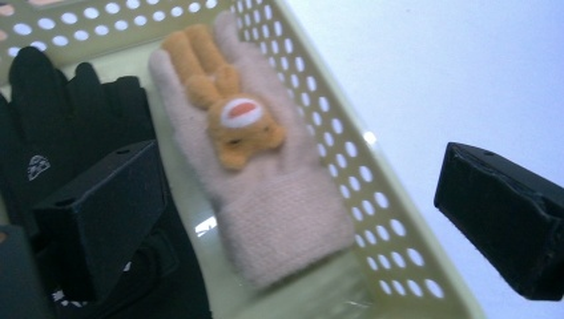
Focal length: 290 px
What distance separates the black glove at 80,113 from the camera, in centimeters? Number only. 18.7
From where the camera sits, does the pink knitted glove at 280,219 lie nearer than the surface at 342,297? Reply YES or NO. YES
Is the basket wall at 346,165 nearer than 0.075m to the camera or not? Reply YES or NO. NO
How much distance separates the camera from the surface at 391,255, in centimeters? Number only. 15.5
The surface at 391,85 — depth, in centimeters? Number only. 25.9
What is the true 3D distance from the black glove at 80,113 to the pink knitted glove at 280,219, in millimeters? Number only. 147
